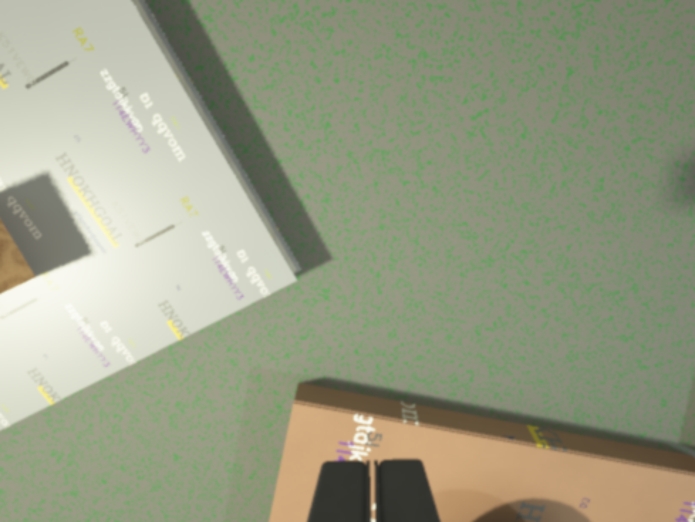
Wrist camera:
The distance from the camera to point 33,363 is 22.5 cm.
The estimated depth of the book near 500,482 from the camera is 23.6 cm.
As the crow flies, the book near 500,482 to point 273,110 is 20.8 cm.
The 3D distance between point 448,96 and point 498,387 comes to 14.4 cm.
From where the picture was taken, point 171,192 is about 20.2 cm away.
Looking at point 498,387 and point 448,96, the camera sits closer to point 448,96.
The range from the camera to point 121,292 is 21.4 cm.
